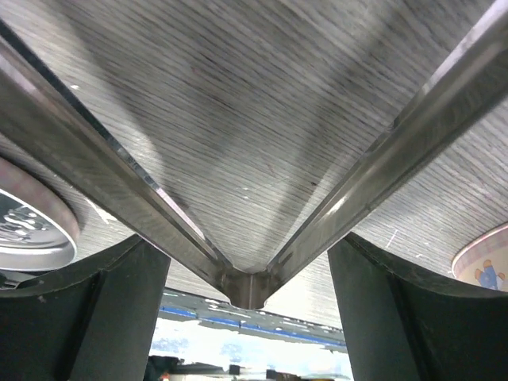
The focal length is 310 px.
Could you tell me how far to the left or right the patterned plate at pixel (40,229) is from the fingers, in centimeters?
11.9 centimeters to the left
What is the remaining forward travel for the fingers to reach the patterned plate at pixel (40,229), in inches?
0.5 inches
